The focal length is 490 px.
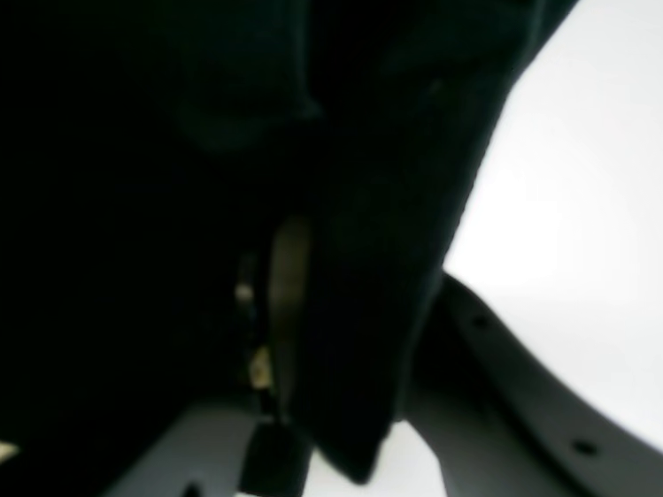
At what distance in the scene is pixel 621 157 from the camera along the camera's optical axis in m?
0.112

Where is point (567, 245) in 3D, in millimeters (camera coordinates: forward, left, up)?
(111, -55, 1)

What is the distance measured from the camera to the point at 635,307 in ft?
0.353

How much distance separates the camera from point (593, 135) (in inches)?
4.46

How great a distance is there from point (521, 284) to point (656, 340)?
32 millimetres

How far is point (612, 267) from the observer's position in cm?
10.9

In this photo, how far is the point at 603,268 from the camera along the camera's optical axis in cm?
10.9

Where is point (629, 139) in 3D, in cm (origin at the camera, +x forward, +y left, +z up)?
(11.2, -7.0, 2.5)

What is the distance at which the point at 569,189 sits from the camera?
4.42 inches

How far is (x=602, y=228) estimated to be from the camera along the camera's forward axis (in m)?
0.110

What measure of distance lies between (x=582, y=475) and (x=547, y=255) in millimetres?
69

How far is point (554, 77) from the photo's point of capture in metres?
0.116

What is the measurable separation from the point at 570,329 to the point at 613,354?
1.1cm

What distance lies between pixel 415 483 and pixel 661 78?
0.110 meters

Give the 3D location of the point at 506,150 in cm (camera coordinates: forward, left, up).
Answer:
(11.5, -4.1, 2.3)

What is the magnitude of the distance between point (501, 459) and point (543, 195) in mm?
70

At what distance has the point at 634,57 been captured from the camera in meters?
0.115
